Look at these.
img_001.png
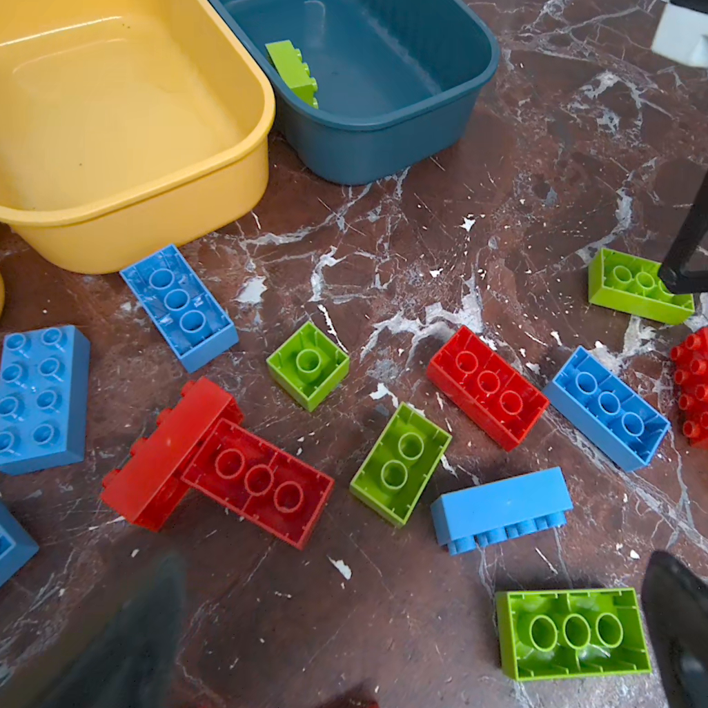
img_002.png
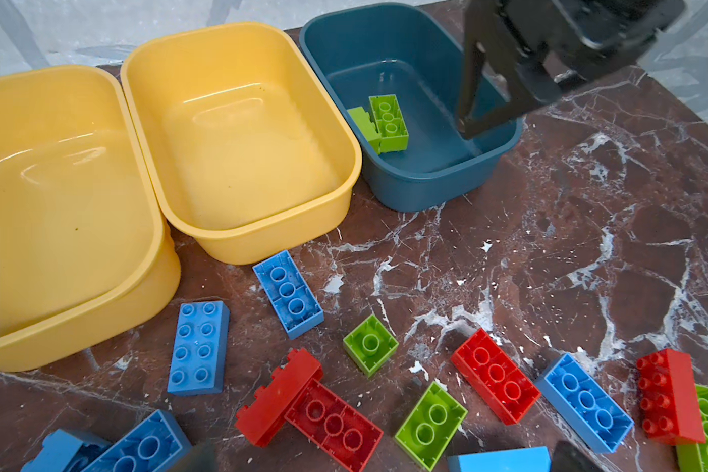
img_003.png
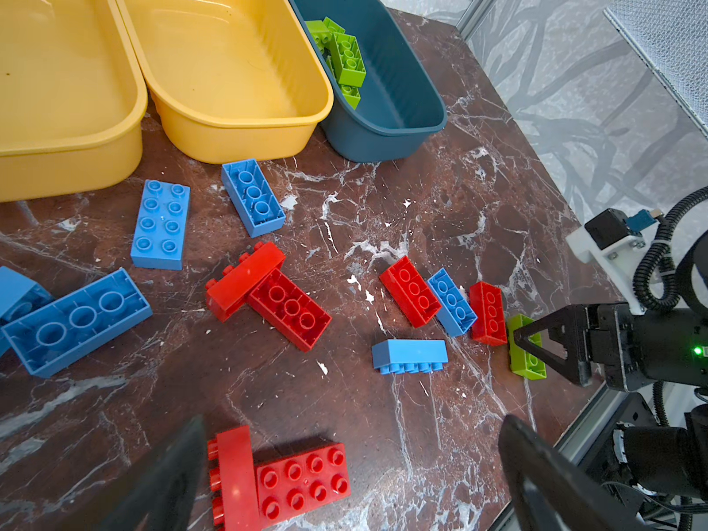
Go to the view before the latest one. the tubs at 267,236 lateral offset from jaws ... 0.089 m left
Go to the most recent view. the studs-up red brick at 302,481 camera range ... 0.204 m
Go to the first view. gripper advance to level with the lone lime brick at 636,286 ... 0.225 m
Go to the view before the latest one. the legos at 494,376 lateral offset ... 0.091 m right
